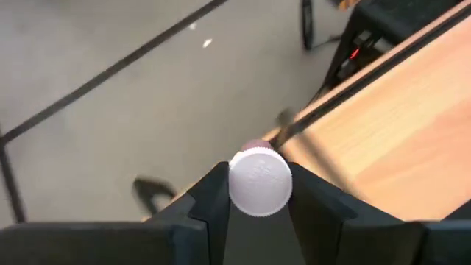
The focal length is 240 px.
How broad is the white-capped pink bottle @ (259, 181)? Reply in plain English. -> I'd say 26 millimeters.
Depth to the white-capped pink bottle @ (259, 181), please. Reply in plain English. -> That's 92 millimeters.
